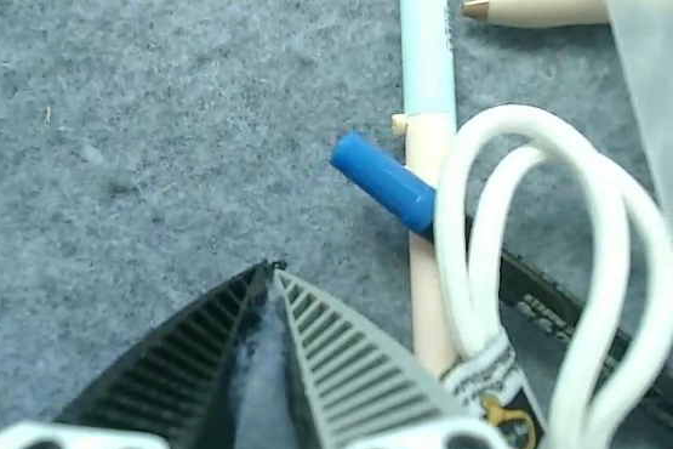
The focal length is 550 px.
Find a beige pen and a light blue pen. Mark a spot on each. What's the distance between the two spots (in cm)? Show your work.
Beige pen: at (534, 3), depth: about 13.2 cm
Light blue pen: at (425, 13), depth: about 13.0 cm
Gap in the image plane: about 2.7 cm
Depth gap = 13.2 - 13.0 = 0.2 cm
Straight-line distance = sqrt(gap in the image plane^2 + depth gap^2) = sqrt(2.7^2 + 0.2^2) = 2.7 cm
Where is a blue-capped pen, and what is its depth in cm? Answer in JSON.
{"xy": [383, 182], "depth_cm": 11.9}
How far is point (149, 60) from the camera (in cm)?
15.2
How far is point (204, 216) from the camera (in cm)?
14.5
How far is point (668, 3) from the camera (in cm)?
12.9
